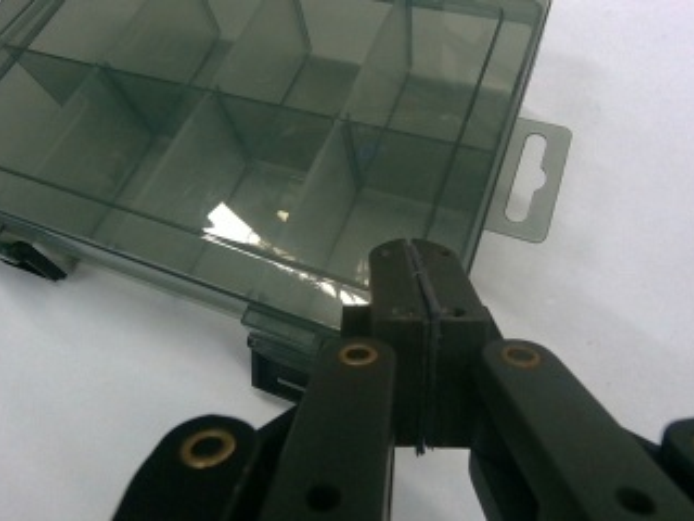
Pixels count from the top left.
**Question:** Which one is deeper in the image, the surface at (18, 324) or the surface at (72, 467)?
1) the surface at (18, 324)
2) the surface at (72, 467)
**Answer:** 1) the surface at (18, 324)

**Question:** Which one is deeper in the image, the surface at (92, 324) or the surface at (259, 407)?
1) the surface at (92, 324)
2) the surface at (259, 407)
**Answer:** 1) the surface at (92, 324)

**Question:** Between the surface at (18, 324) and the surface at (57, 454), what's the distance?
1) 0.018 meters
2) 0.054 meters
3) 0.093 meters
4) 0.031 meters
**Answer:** 2) 0.054 meters

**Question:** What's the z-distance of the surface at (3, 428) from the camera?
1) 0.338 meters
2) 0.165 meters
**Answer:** 2) 0.165 meters

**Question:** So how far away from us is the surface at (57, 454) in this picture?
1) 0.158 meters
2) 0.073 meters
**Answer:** 1) 0.158 meters

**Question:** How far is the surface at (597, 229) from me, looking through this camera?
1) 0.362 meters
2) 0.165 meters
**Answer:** 2) 0.165 meters

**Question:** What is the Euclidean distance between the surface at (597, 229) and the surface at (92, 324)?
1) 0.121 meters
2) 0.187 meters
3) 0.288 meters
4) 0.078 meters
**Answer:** 2) 0.187 meters

